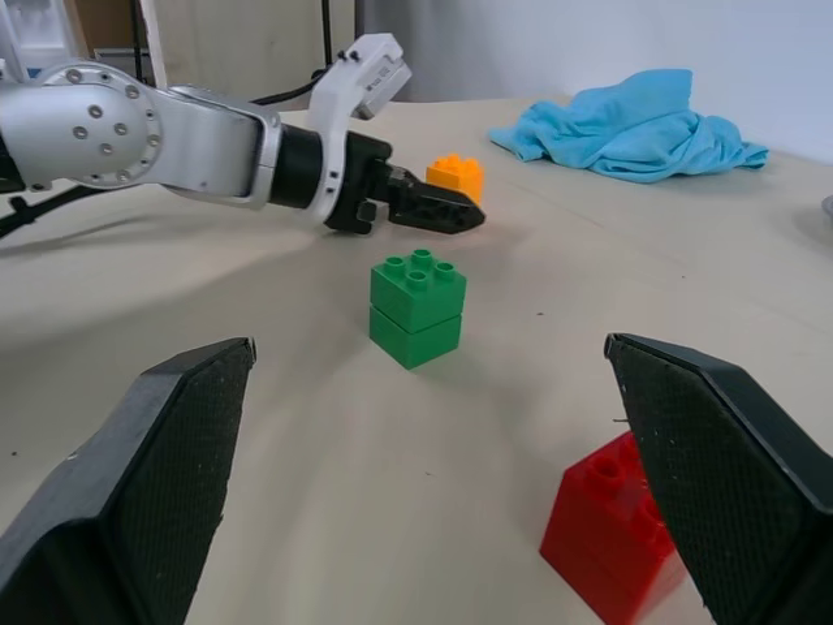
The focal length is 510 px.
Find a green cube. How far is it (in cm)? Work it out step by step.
Location: (418, 289)
Edge pixels: (371, 303), (465, 278)
Apparent size = sqrt((465 - 371)**2 + (303 - 278)**2) = 97 px
Real size ~ 4.6 cm
Depth = focal length * real size / apparent size = 510 * 4.6 / 97 = 24.2 cm
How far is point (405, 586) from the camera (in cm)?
15.0
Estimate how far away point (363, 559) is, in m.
0.157
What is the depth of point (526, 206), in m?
0.431
